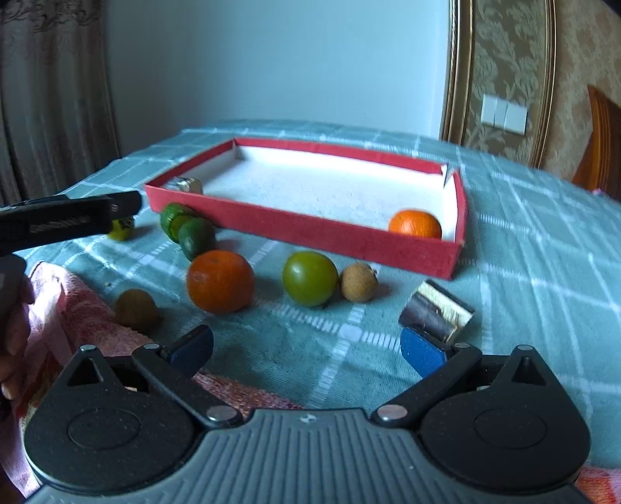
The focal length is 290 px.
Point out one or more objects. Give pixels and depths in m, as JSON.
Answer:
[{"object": "pink towel", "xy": [78, 310], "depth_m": 0.152}, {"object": "orange", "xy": [415, 225], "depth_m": 0.204}, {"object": "brown fruit", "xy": [358, 282], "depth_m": 0.178}, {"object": "dark block", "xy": [436, 315], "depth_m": 0.141}, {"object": "red box", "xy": [337, 234], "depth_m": 0.218}, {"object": "green tomato", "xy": [309, 277], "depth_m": 0.171}]

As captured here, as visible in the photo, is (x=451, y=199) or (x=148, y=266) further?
(x=451, y=199)

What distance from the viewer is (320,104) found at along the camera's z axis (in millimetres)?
830

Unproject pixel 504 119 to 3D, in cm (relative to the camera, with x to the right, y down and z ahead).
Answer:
(61.2, -43.5, 67.1)

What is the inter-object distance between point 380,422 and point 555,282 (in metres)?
0.263

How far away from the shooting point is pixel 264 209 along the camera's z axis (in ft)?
0.743

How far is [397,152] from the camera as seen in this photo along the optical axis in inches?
18.77

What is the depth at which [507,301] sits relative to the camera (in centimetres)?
18.5

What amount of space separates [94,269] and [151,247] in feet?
0.201

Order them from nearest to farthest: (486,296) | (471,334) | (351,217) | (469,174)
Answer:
(471,334), (486,296), (351,217), (469,174)

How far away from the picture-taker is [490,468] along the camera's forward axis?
34 mm

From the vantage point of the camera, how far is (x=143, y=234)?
0.258 meters

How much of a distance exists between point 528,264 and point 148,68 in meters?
1.212

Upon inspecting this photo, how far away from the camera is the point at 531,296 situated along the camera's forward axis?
0.188 m

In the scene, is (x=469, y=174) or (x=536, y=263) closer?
(x=536, y=263)

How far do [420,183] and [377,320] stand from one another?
0.770 ft

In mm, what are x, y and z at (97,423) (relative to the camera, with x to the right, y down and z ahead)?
(-45, 35, 42)

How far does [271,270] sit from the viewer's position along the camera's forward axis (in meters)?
0.217
